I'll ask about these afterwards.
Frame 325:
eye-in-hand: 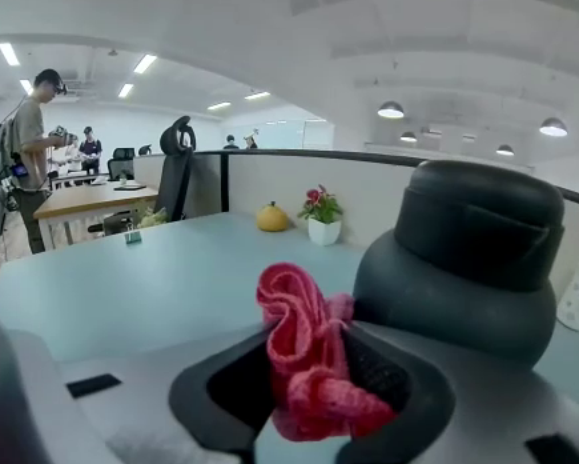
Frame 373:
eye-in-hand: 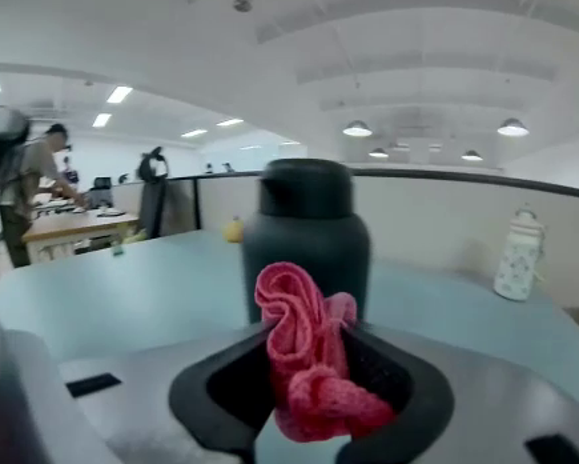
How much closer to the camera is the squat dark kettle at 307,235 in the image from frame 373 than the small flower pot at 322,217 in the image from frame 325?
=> 0.354 metres
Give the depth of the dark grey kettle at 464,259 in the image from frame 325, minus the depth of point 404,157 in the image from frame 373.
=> -5.037 metres
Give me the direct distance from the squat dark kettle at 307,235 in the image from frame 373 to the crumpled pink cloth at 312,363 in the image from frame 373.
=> 0.091 metres
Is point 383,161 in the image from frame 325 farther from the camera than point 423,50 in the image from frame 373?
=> no
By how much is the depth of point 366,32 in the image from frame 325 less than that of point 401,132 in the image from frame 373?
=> 2.426 metres
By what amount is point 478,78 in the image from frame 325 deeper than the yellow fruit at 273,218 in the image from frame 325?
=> 1.697 metres
